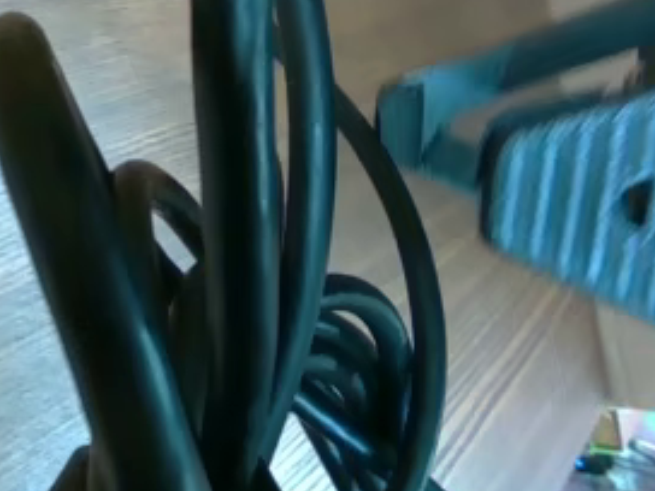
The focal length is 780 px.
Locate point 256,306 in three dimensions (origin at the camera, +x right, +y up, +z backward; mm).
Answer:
(-7, -6, -73)

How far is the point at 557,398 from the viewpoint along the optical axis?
748 millimetres

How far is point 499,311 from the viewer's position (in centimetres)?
64.8

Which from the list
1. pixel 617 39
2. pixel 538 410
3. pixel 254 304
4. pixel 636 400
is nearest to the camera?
pixel 254 304

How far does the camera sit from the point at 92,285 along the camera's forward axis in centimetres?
5.8

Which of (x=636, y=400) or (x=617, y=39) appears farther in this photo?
(x=636, y=400)

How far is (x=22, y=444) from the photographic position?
277 millimetres

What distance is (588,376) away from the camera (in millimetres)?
827

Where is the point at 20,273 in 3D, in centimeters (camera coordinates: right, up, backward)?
(-11.5, -1.1, -27.7)

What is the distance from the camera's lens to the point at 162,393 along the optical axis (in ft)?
0.204

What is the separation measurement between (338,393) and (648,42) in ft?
0.315

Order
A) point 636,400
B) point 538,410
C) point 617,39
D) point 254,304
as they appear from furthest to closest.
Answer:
point 636,400 → point 538,410 → point 617,39 → point 254,304

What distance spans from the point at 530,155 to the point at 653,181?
1.5 cm

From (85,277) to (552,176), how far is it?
0.065 m

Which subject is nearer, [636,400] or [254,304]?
[254,304]

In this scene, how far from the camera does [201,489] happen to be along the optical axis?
0.217 ft

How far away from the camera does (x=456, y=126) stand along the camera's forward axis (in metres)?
0.164

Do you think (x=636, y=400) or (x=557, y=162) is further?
(x=636, y=400)

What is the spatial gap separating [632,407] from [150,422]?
35.12 inches

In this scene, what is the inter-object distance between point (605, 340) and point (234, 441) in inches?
32.99

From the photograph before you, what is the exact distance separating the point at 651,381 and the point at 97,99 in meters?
0.715

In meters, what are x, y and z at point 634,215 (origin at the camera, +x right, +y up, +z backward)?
(0.037, 0.004, -0.106)

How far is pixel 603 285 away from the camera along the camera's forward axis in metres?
0.107
